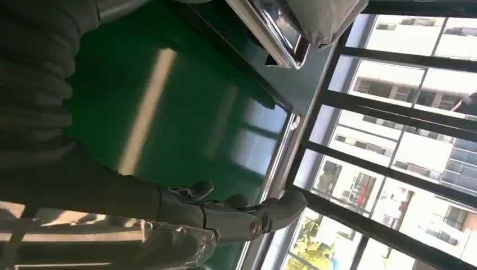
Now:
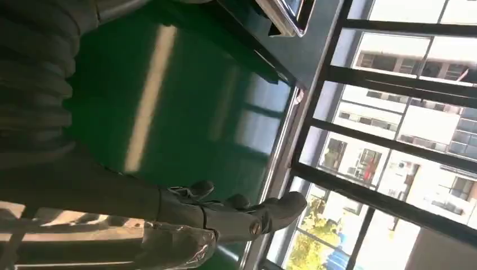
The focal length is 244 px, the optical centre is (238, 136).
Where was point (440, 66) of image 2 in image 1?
[434, 96]
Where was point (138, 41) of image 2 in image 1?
[135, 65]
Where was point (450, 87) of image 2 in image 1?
[444, 117]
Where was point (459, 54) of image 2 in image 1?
[452, 86]
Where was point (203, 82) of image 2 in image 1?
[198, 107]
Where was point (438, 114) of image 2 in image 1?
[432, 142]
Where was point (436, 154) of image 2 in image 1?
[430, 184]
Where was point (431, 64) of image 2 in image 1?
[426, 93]
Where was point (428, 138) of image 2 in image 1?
[422, 165]
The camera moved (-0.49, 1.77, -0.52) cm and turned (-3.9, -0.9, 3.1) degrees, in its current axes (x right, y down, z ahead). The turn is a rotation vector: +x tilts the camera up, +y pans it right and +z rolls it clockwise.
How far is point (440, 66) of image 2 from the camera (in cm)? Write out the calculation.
Same point in image 1: (434, 96)
Lens distortion: small
Corrected for the turn = (434, 96) rotated by (3.9, 0.9, -3.1) degrees = (440, 67)
Shift in y = 67 - 66 = 1 px, too small to triangulate
Estimated depth ~ 287.1 cm
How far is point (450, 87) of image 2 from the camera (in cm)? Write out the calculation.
Same point in image 1: (444, 117)
Lens distortion: small
Corrected for the turn = (444, 117) rotated by (3.9, 0.9, -3.1) degrees = (451, 88)
Shift in x = 451 - 450 = 1 px, too small to triangulate
Estimated depth ~ 273.8 cm
